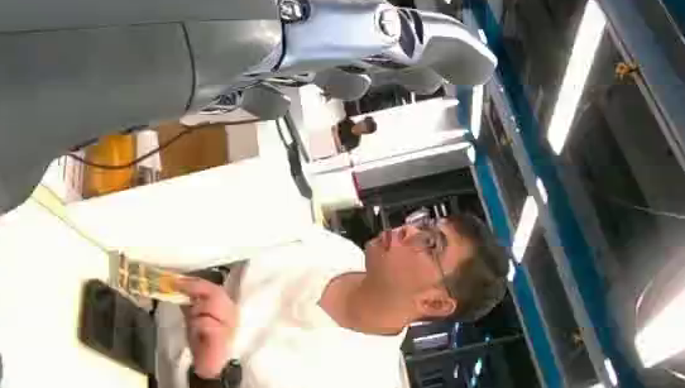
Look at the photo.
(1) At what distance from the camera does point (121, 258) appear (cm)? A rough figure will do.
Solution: 70 cm.
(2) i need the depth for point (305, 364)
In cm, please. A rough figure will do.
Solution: 82 cm.
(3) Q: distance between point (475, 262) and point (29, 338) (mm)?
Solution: 574 mm.
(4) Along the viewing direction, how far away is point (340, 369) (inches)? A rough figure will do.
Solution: 33 in.
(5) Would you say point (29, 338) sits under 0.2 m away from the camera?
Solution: No.
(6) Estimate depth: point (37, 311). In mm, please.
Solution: 543 mm.
